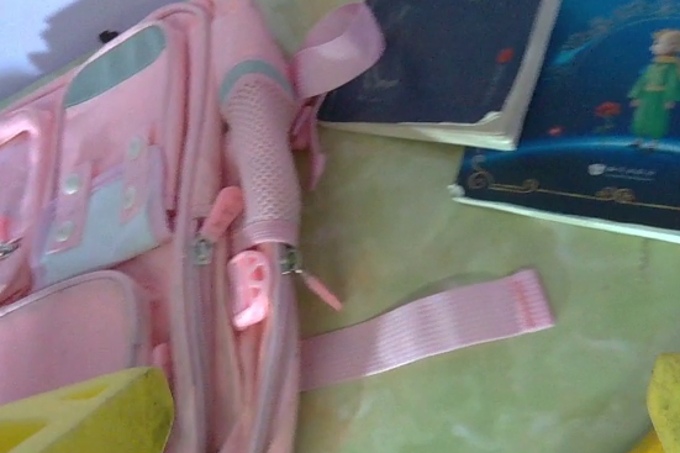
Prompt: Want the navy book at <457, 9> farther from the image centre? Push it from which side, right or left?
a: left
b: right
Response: a

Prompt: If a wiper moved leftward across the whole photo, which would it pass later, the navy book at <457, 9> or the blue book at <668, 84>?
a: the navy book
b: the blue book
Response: a

